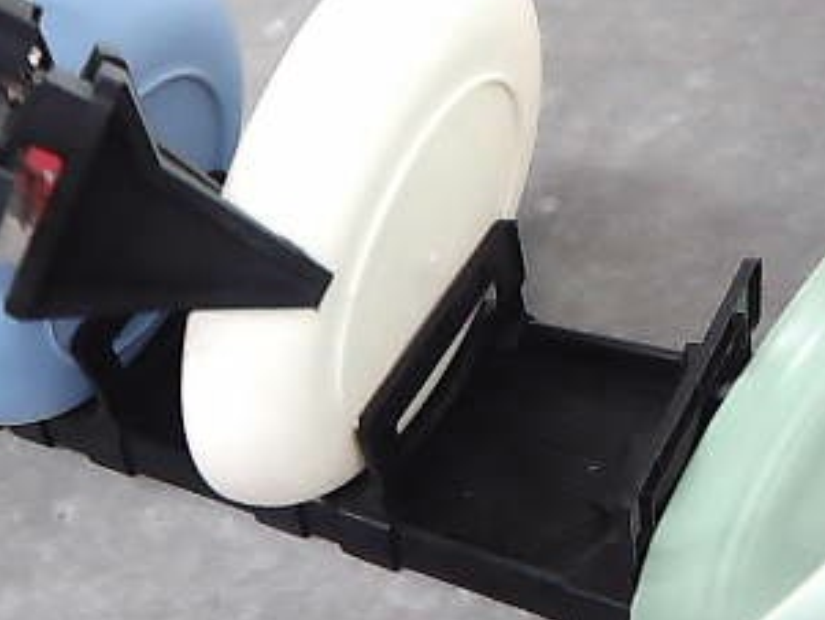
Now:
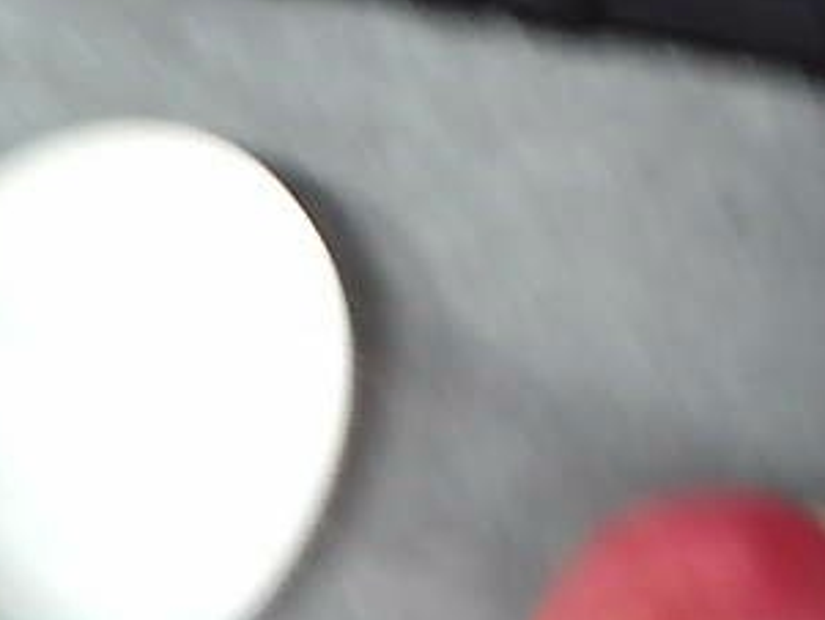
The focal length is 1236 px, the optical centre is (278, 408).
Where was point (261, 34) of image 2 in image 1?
[124, 525]
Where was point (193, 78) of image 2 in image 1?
[58, 554]
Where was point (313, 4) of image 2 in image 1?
[172, 506]
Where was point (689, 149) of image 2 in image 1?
out of view
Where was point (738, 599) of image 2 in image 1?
out of view
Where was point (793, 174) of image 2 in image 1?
out of view
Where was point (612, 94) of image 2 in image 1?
out of view
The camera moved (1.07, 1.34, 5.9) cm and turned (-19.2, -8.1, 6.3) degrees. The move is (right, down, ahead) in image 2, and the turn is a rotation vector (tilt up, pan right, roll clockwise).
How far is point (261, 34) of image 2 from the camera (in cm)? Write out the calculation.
Same point in image 1: (124, 525)
Lens distortion: small
With the camera's turn undone = (124, 525) rotated by (19.2, 8.1, -6.3) degrees = (290, 112)
Disparity in y = 112 − 34 = 78 px
Pixels from centre = 112 − 408 = -296 px
Depth = (focal length × move down − pixels from centre × move ahead) ÷ disparity = (1236 × 1.34 − (-296) × 5.9) ÷ 78 = (1656.24 − (-1746.4)) ÷ 78 = 3402.64 ÷ 78 = 43.6 cm
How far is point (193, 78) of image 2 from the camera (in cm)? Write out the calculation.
Same point in image 1: (58, 554)
Lens distortion: small
With the camera's turn undone = (58, 554) rotated by (19.2, 8.1, -6.3) degrees = (229, 150)
Disparity in y = 150 − 78 = 72 px
Pixels from centre = 150 − 408 = -258 px
Depth = (focal length × move down − pixels from centre × move ahead) ÷ disparity = (1236 × 1.34 − (-258) × 5.9) ÷ 72 = (1656.24 − (-1522.2)) ÷ 72 = 3178.44 ÷ 72 = 44.1 cm
